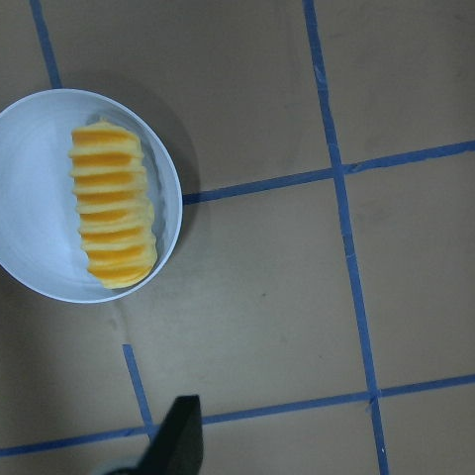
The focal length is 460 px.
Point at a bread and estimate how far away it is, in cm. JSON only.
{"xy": [116, 210], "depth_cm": 40.9}
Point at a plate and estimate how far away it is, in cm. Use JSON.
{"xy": [32, 222], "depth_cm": 45.2}
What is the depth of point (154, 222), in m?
0.451
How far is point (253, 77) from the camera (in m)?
0.423
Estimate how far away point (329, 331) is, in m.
0.474
